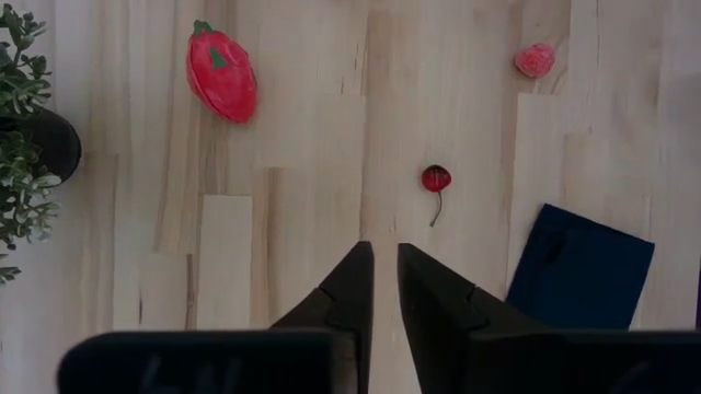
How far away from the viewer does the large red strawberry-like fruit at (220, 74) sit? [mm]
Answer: It's roughly 255 mm from the lens.
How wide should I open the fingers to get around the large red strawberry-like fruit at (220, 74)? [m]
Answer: Around 0.046 m, I'd say.
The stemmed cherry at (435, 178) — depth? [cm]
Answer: I'd estimate 30.0 cm.
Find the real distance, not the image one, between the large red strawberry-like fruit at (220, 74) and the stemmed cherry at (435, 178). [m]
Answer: It's about 0.186 m.
